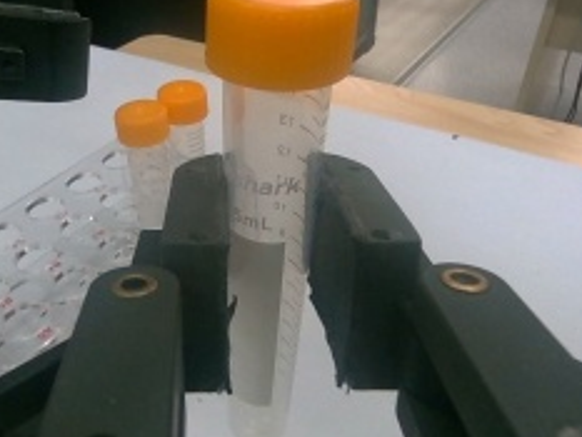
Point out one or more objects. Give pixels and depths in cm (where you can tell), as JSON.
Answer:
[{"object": "clear plastic rack", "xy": [1, 270]}, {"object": "tube", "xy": [276, 96], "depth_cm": 6.9}]

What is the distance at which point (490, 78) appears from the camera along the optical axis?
7.020 feet

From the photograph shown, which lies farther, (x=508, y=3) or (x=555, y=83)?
(x=508, y=3)

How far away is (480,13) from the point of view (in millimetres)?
2715

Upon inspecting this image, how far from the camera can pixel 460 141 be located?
422mm

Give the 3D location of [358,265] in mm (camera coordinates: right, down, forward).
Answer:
(8, 6, 70)

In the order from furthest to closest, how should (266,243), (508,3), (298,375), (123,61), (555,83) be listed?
(508,3), (555,83), (123,61), (298,375), (266,243)

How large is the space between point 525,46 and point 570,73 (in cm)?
92.5

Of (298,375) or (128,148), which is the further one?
(298,375)

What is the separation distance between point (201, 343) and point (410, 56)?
238.1 centimetres

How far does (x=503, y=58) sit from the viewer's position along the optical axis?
7.523 ft

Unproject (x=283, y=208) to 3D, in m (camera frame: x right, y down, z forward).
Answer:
(-0.001, -0.001, 0.081)

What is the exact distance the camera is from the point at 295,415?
24.1 centimetres

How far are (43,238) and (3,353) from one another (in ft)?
0.197

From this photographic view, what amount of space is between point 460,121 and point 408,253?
446 millimetres

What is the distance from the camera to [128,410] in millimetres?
47

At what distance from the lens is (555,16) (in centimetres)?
141.9

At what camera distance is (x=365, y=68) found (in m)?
2.189
